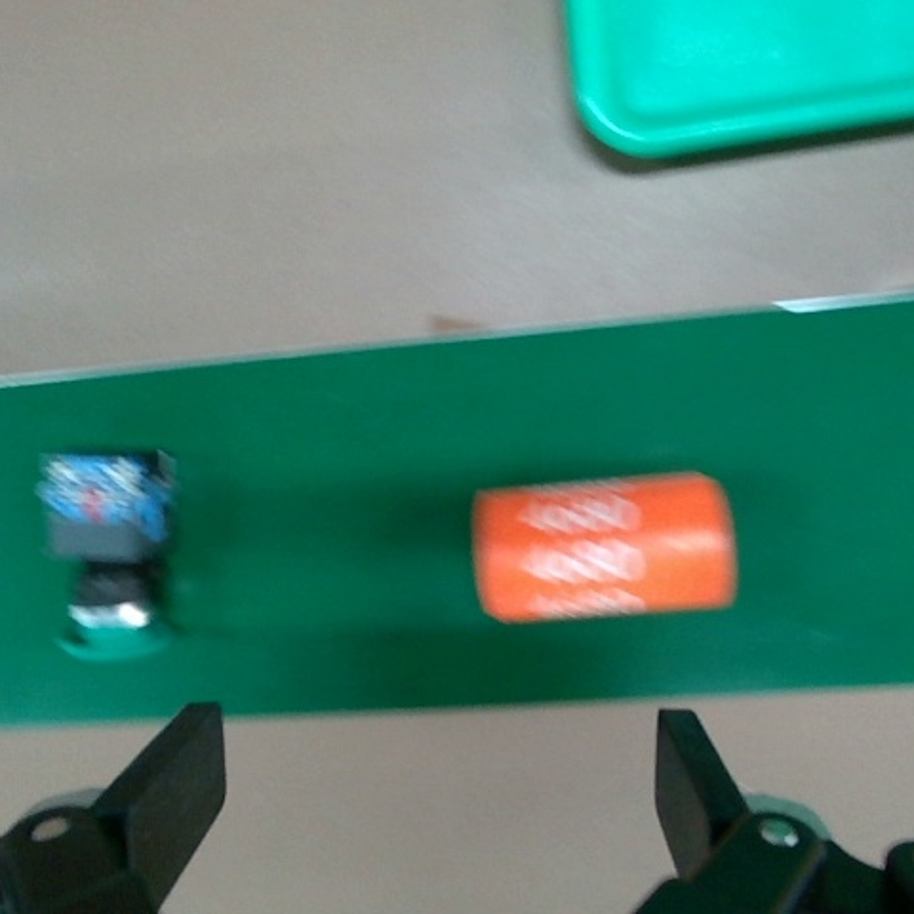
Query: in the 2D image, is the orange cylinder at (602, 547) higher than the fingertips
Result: Yes.
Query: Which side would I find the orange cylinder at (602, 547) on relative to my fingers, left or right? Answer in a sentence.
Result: For alignment with the orange cylinder at (602, 547), the direction of travel is right.
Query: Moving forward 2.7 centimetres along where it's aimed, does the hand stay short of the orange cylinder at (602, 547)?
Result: yes
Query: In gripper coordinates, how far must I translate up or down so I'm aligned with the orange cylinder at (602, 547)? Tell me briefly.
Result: Shift 2.5 centimetres up.
